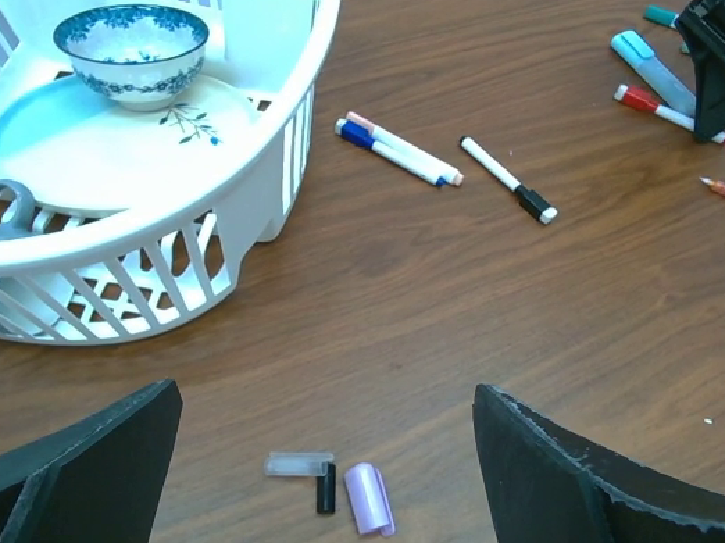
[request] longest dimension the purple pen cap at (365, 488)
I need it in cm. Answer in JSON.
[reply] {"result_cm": 4.1}
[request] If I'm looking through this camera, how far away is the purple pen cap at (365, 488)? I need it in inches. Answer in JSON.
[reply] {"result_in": 13.1}
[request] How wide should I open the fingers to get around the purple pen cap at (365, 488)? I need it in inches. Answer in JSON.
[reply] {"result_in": 0.9}
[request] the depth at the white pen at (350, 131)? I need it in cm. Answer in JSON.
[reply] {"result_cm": 48.0}
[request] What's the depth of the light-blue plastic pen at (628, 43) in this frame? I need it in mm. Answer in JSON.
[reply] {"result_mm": 546}
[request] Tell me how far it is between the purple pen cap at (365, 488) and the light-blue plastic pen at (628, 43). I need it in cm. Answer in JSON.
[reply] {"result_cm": 51.3}
